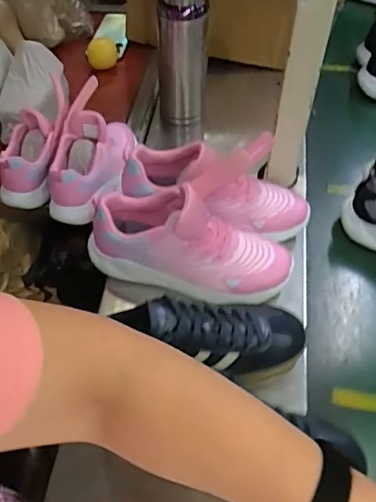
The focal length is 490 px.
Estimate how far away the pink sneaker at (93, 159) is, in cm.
66.7
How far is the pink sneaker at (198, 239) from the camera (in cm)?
61.6
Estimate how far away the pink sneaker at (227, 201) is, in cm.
63.9
